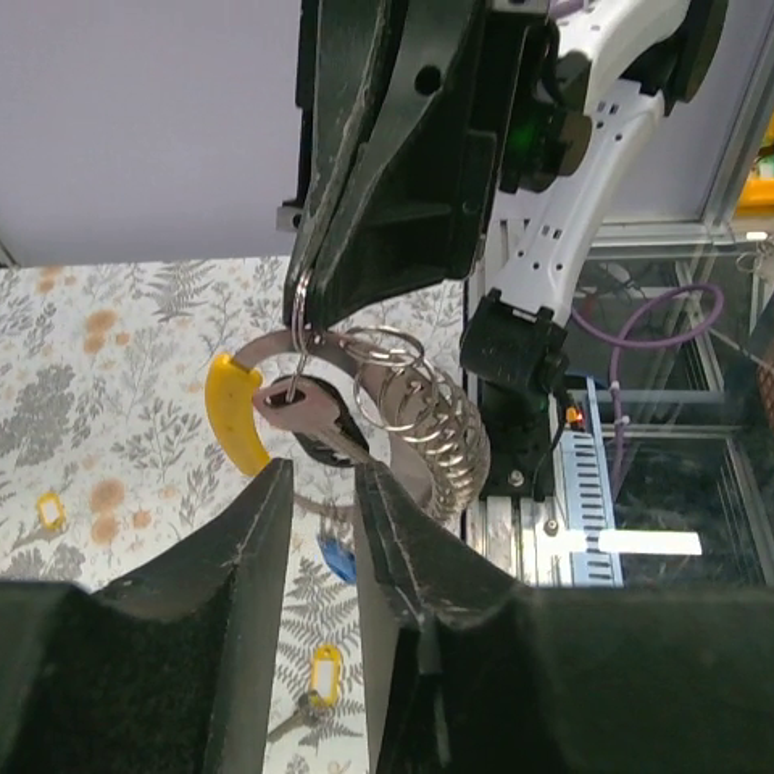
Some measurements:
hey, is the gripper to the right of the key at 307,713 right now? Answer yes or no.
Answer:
Yes
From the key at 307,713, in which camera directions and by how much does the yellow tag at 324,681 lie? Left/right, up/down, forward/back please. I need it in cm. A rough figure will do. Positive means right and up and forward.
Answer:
1, 2, 1
